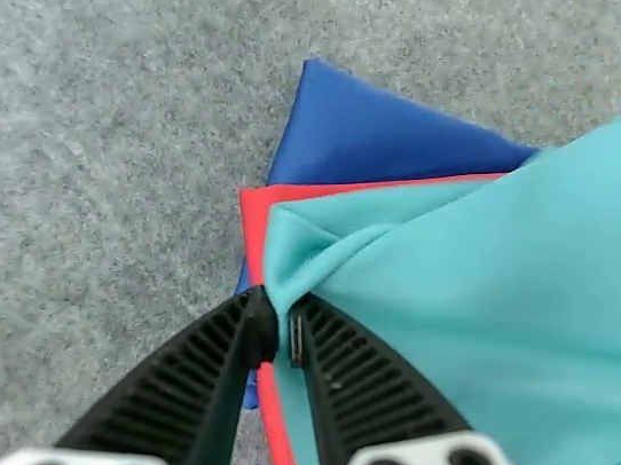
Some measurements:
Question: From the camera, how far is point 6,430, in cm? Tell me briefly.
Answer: The camera is separated from point 6,430 by 20.6 centimeters.

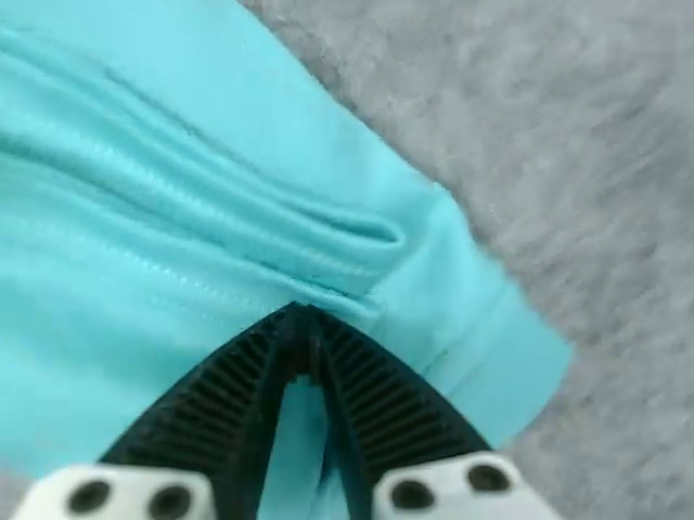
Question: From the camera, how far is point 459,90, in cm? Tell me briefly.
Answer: The camera is separated from point 459,90 by 10.9 centimeters.

